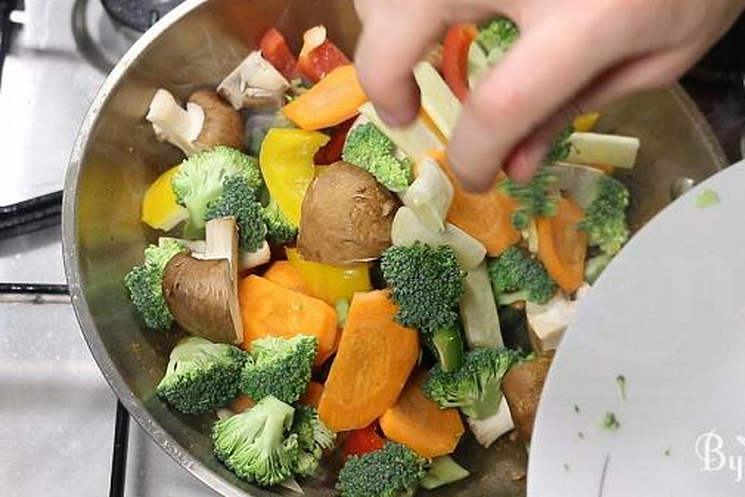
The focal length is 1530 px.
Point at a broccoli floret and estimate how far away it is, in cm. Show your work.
Position in the image: (428, 295)
Opposite edges: (409, 247), (456, 367)
Span in pixels = √((456 - 409)² + (367 - 247)²) = 129 px
Real span ≈ 5.3 cm
Distance = focal length · real span / span in pixels = 1530 · 5.3 / 129 = 62.9 cm
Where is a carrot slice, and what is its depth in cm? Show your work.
Position in the image: (368, 365)
Opposite edges: (345, 429), (388, 292)
Span in pixels = √((388 - 345)² + (429 - 292)²) = 144 px
Real span ≈ 5.9 cm
Distance = focal length · real span / span in pixels = 1530 · 5.9 / 144 = 62.7 cm
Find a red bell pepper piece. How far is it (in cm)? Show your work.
Position in the image: (458, 58)
Opposite edges: (456, 96), (461, 24)
Span in pixels = √((461 - 456)² + (96 - 24)²) = 72 px
Real span ≈ 2.8 cm
Distance = focal length · real span / span in pixels = 1530 · 2.8 / 72 = 59.5 cm
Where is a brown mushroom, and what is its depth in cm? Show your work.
Position in the image: (207, 286)
Opposite edges: (204, 336), (213, 220)
Span in pixels = √((213 - 204)² + (336 - 220)²) = 116 px
Real span ≈ 4.7 cm
Distance = focal length · real span / span in pixels = 1530 · 4.7 / 116 = 62.0 cm
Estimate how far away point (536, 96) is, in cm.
45.3
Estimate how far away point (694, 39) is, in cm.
48.9
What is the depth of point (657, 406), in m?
0.485
